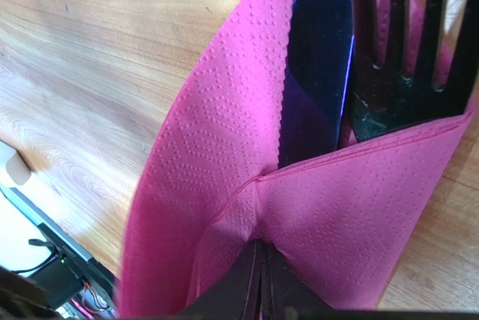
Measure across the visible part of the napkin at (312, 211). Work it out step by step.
Actual span ≈ 7.2 cm
Edges: (159, 133), (399, 256)
Apparent span = √((399 − 159)² + (256 − 133)²) = 270 px
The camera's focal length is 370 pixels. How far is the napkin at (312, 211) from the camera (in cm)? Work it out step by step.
Distance from the camera = focal length × actual span / apparent span = 370 × 7.2 / 270 = 9.9 cm
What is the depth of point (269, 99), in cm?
9.2
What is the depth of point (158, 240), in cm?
12.0
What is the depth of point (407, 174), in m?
0.081
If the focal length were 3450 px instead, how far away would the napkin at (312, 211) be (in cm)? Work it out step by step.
Distance from the camera = focal length × actual span / apparent span = 3450 × 7.2 / 270 = 92.0 cm
